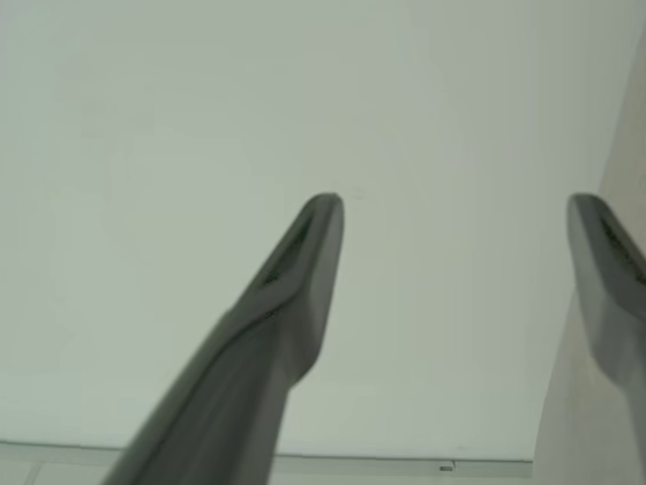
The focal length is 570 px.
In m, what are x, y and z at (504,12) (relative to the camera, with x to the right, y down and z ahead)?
(0.189, -0.245, 0.556)

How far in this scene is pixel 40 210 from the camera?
34.16 inches

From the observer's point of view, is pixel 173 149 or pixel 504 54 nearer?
pixel 504 54

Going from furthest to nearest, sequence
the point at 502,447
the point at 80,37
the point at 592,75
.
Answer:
the point at 502,447 > the point at 80,37 > the point at 592,75

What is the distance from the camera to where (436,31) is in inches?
23.09

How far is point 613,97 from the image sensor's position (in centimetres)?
58.7

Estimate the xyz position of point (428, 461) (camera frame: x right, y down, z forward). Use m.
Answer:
(0.210, 0.431, 1.144)

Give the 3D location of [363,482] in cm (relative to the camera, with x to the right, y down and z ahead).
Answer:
(8.4, 46.5, 116.1)

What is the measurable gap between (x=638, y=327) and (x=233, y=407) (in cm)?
5.5

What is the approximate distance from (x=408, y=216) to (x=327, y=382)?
1.272 feet

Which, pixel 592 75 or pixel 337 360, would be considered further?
pixel 337 360

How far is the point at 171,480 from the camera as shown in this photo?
0.070m

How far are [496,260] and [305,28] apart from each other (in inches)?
15.89

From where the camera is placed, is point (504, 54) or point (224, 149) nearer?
point (504, 54)

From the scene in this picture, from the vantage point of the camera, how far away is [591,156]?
0.641m

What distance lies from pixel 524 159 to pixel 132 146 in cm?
49.6

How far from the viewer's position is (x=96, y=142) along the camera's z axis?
0.775m

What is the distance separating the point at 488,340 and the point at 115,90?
0.629 m

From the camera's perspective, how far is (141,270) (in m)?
0.911

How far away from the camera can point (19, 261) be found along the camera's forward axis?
0.942 metres

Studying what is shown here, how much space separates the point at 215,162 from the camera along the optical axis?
762 mm

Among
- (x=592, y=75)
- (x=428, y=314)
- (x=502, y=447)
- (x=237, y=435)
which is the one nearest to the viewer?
(x=237, y=435)

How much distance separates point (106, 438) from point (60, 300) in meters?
0.370
